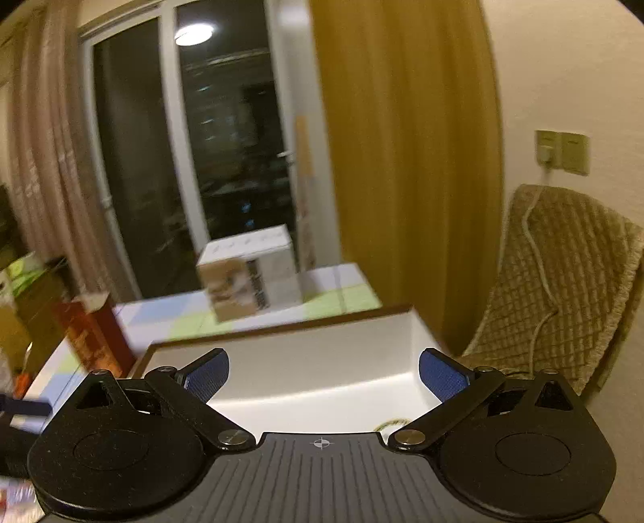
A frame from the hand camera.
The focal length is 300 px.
> Is the curtain at (402, 160) more distant from the camera than 30 centimetres? Return a boolean.
true
> Find the depth of the round ceiling lamp at (194, 34). Roughly is fine. Say it as you would aloud.
one hundred fifteen centimetres
> Need to know if the spot at (196, 308) is further from the camera than the spot at (217, 118). Return a boolean.
false
> Taking depth into account, what's the distance between the round ceiling lamp at (194, 34) and the curtain at (402, 160)? Roughly is fine. Say it as you would aloud.
one hundred forty-eight centimetres
> Camera-to-spot at (470, 250) range? Roughly is fine. Say it as you would aloud.
eighty-one centimetres
> In terms of distance from the camera, by what margin does the spot at (170, 220) exceed the spot at (155, 313)? Roughly is fine. Say it as you would aloud.
one hundred five centimetres
> what is distance between the spot at (217, 118) and the spot at (155, 313)
Roughly is fine. Say it as you would aloud.
one hundred twenty-eight centimetres
